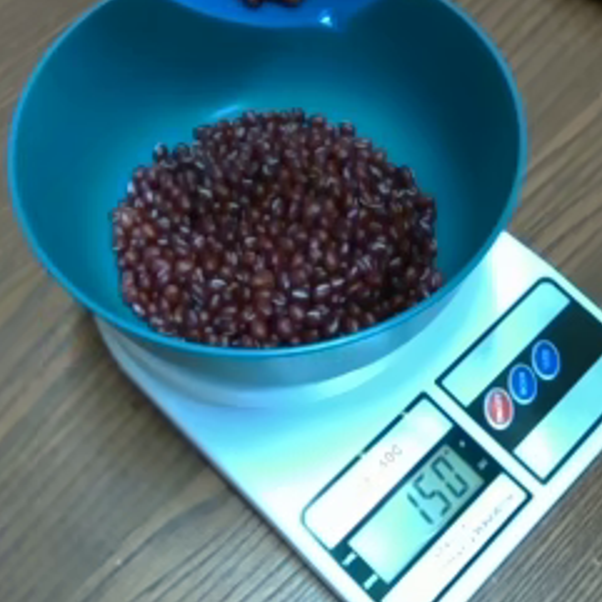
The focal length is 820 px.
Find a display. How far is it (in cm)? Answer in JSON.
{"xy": [443, 483], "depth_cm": 29.8}
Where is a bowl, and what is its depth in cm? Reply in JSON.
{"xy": [153, 71], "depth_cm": 31.5}
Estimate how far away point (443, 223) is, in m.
0.31
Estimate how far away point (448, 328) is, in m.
0.32
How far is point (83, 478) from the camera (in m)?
0.32
